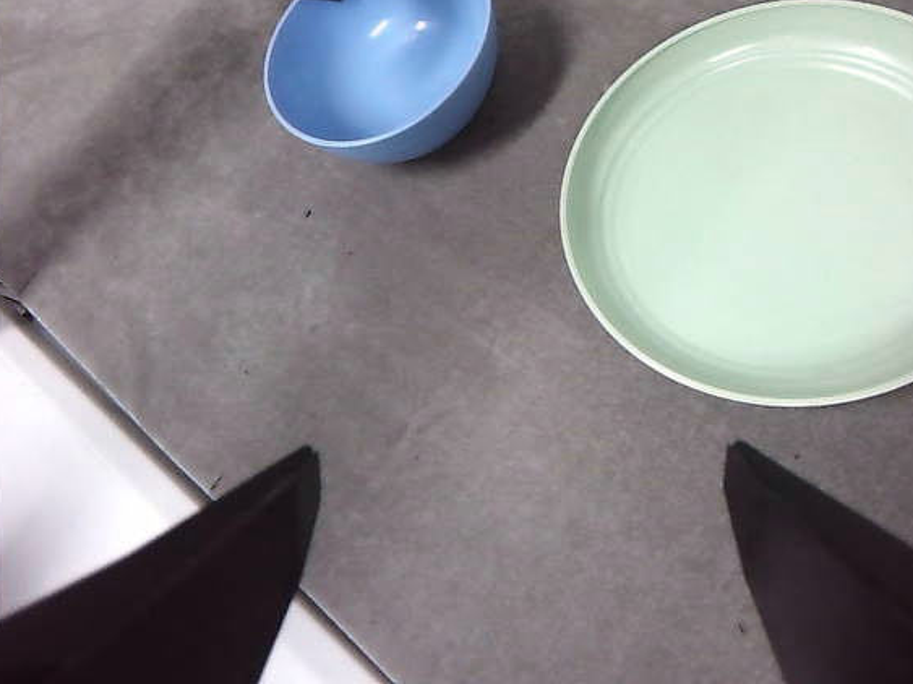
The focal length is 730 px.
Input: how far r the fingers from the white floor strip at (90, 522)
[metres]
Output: Close to 0.370 metres.
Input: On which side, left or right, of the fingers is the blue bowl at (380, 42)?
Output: I'm going with left.
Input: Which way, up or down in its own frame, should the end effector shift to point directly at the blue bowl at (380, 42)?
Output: It's up.
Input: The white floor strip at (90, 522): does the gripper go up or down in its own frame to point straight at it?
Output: Move the gripper down.
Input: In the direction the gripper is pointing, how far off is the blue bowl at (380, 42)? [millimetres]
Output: 370 millimetres along the approach axis.
